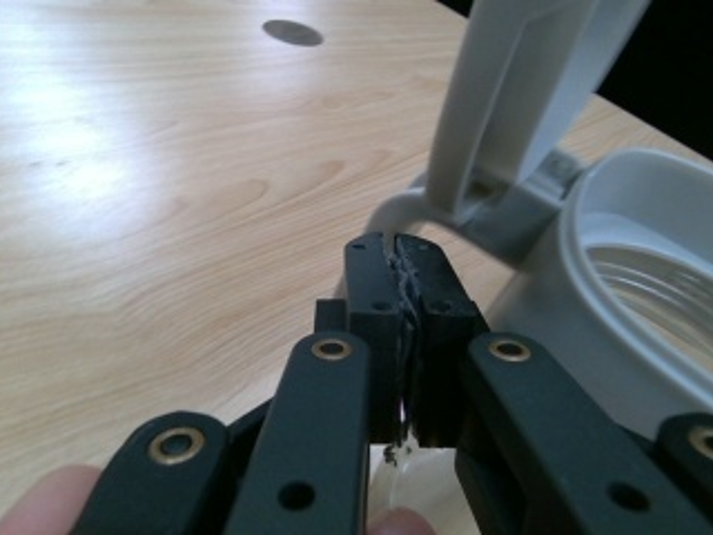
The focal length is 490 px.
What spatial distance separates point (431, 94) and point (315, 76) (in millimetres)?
91

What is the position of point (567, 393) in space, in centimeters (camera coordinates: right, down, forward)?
(2.8, 1.7, 6.5)

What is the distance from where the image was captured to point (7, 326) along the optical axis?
150 millimetres

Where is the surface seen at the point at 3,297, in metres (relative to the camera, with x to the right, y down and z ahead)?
(-0.118, 0.010, 0.156)

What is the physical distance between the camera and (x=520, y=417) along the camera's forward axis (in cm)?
6.1

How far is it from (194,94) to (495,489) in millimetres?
272

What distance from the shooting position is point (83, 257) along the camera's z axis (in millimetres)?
177

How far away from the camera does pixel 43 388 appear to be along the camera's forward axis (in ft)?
0.46

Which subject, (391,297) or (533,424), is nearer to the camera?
(533,424)

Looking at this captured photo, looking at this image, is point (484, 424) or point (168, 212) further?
point (168, 212)

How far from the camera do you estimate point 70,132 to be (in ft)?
0.74

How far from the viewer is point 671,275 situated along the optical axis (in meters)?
0.16

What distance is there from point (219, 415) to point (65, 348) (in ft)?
0.18

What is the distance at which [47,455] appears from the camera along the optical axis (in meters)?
0.13

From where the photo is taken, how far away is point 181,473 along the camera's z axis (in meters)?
0.06

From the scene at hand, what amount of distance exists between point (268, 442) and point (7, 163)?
0.686 ft

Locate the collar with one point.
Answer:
[636,212]
